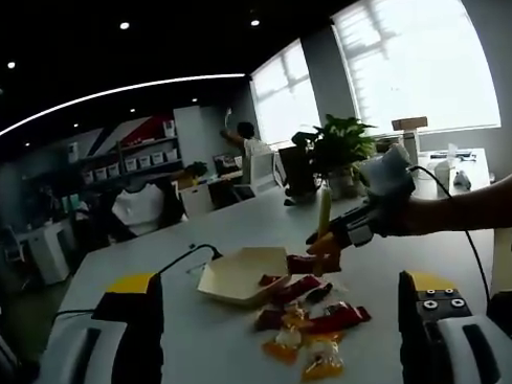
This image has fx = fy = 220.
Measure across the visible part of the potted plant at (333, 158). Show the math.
Real size ≈ 27.8 cm
Endpoints: (315, 172), (366, 136)
Apparent size = sqrt((366 - 315)^2 + (172 - 136)^2) = 62 px
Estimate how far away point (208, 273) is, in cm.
44.6
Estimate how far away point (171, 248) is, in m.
0.688
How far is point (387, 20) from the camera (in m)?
1.783
